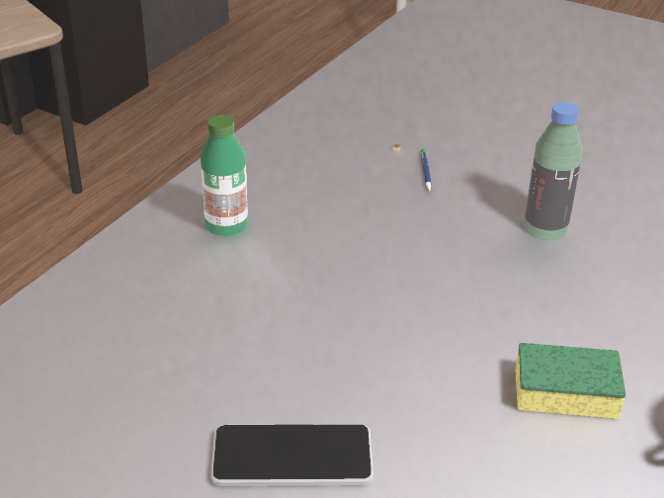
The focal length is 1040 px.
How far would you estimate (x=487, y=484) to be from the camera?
0.973 metres

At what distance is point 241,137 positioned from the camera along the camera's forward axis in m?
1.473

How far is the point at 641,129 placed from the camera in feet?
4.946

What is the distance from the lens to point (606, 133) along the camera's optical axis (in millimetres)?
1497

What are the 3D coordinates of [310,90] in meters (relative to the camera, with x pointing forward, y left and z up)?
(1.590, 0.032, 0.241)

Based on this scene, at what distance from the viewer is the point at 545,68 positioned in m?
1.659

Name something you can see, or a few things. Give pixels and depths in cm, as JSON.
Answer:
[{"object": "phone", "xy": [291, 455], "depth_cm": 98.7}, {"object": "sponge", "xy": [569, 380], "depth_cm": 103.7}, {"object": "bottle", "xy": [223, 179], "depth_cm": 123.4}]

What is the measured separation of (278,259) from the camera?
124.7 cm

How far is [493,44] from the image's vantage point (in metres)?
1.726

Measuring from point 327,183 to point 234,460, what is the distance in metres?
0.501

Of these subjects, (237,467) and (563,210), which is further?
(563,210)

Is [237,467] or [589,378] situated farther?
[589,378]

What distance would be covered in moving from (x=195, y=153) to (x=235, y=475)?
6.711 feet

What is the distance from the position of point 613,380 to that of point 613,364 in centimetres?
2.5

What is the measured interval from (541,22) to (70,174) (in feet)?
4.623

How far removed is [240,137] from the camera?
1473mm

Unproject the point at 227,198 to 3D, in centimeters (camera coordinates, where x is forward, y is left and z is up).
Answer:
(125.0, 12.5, 6.1)
